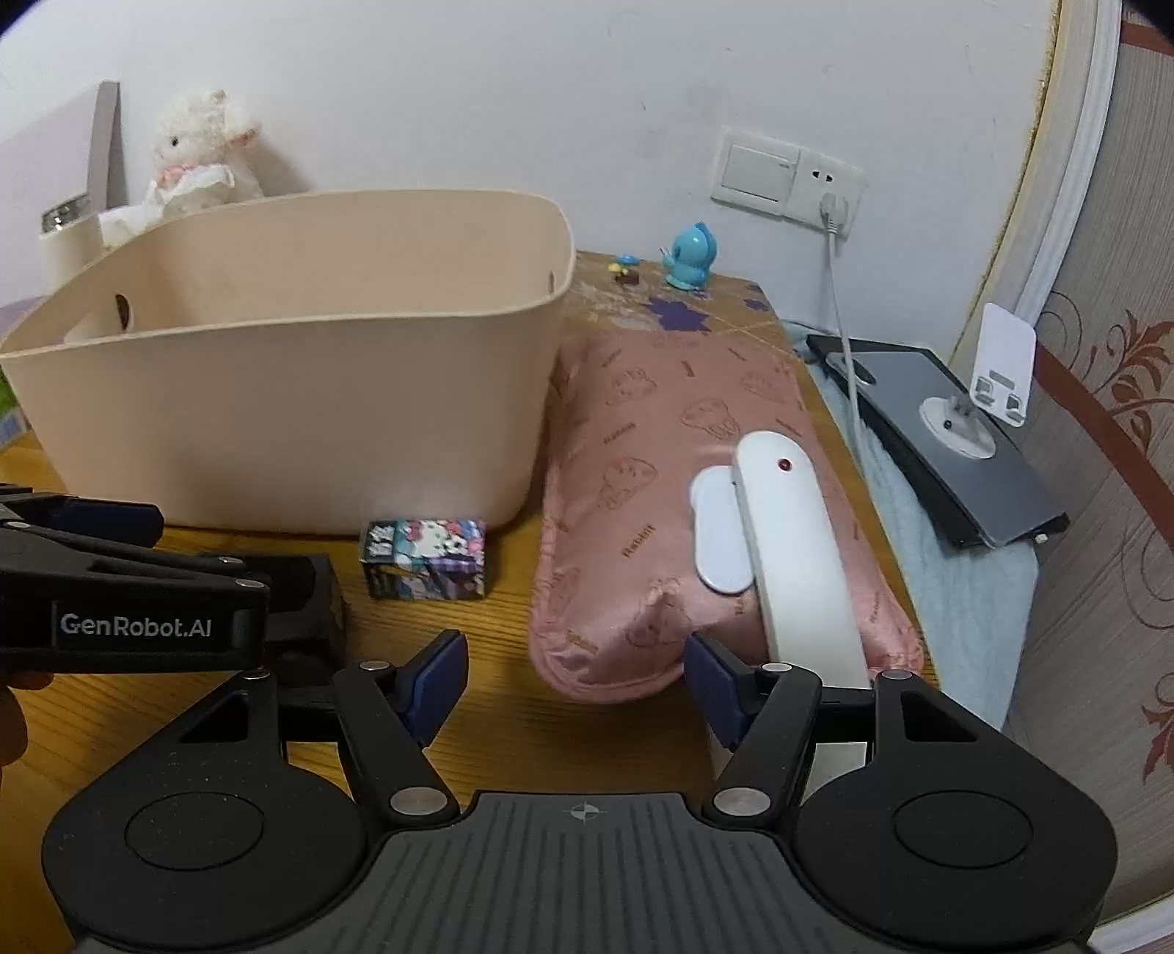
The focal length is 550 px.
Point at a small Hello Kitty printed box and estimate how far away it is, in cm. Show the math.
Pixel: (409, 558)
Edge pixels: (422, 519), (422, 599)
Apparent size = 599 − 519 = 80 px
Physical size ≈ 3.4 cm
Depth = focal length × physical size / apparent size = 550 × 3.4 / 80 = 23.4 cm
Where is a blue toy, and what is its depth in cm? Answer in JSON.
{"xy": [690, 256], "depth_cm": 49.6}
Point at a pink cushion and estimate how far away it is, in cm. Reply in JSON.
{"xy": [646, 409], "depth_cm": 23.2}
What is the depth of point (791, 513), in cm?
17.2
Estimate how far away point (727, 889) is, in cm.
4.4
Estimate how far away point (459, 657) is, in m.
0.122
